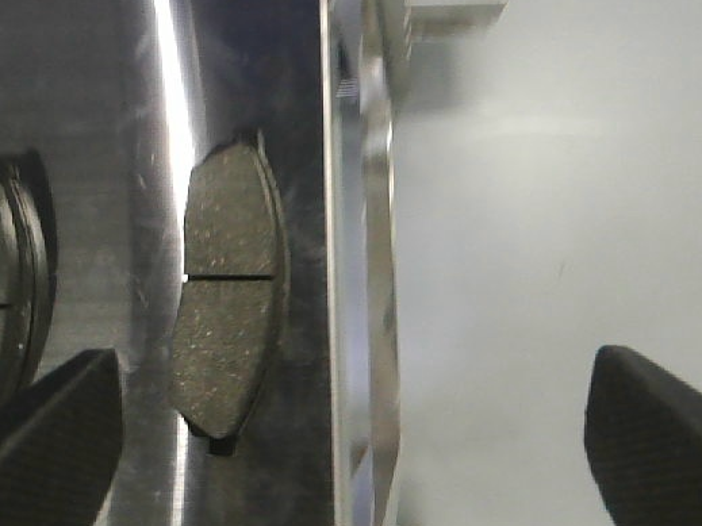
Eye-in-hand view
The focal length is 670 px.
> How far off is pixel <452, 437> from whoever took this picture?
~1016 millimeters
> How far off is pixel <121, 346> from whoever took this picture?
~249 millimeters
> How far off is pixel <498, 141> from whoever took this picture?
~1045 millimeters
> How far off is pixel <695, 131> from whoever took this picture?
~1046 millimeters
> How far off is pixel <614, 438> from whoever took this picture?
~113 millimeters
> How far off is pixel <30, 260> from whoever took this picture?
~254 millimeters
